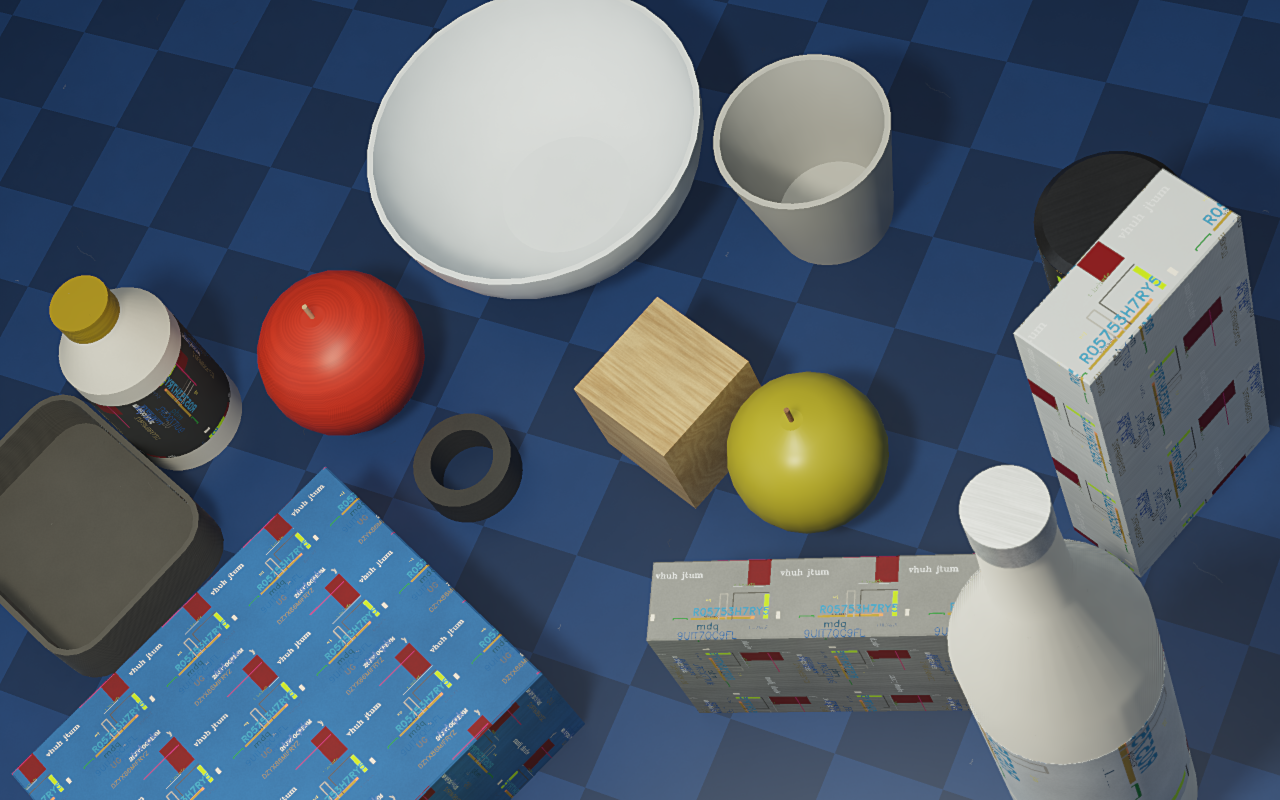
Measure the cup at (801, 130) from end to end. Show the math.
Real span ≈ 9.9 cm
Endpoints: (799, 56), (806, 261)
Span in the image = √((806 - 799)² + (261 - 56)²) = 205 px
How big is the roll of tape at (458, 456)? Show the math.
Real span ≈ 5.3 cm
Endpoints: (436, 426), (499, 510)
Span in the image = √((499 - 436)² + (510 - 426)²) = 105 px
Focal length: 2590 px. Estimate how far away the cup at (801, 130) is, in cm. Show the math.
Distance from the camera = focal length × real span / span in the image = 2590 × 9.9 / 205 = 125.1 cm
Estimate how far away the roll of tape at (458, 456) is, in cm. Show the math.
Distance from the camera = focal length × real span / span in the image = 2590 × 5.3 / 105 = 130.7 cm
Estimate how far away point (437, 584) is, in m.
1.165
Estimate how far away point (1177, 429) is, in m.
1.076
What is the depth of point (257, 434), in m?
1.309
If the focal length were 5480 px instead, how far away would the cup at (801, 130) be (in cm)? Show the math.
Distance from the camera = focal length × real span / span in the image = 5480 × 9.9 / 205 = 264.6 cm
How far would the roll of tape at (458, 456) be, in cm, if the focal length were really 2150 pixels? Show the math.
Distance from the camera = focal length × real span / span in the image = 2150 × 5.3 / 105 = 108.5 cm
